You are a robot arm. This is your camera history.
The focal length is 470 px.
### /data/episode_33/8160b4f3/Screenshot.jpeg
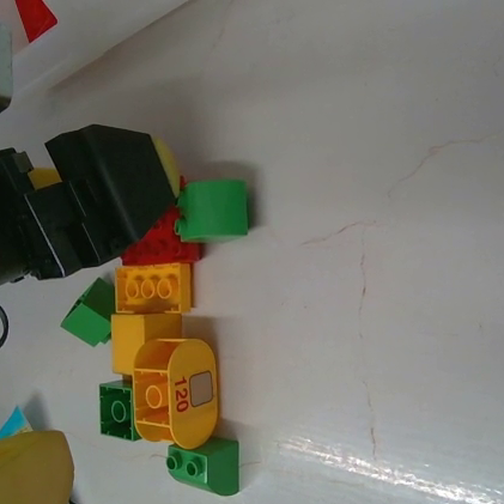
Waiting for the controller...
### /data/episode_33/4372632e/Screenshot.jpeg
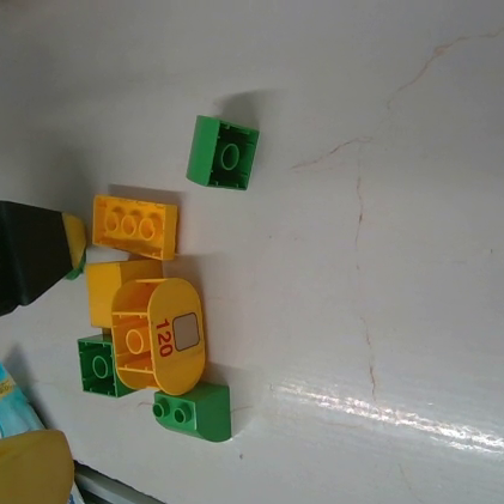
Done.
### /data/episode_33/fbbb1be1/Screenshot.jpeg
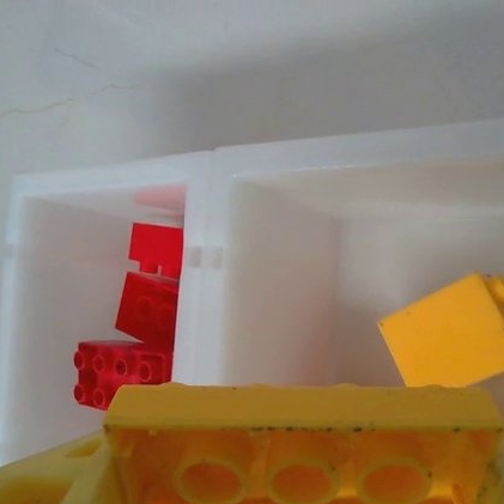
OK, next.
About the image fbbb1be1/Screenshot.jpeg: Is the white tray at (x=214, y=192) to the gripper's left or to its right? To center on the white tray at (x=214, y=192), the arm must translate left.
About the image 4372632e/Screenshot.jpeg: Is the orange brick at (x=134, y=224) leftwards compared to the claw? Yes.
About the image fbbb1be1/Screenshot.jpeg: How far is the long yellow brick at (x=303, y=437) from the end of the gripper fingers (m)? Measured from the fingertips, the long yellow brick at (x=303, y=437) is 0.019 meters away.
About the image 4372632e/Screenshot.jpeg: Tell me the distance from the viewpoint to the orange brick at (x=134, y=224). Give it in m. The orange brick at (x=134, y=224) is at a depth of 0.279 meters.
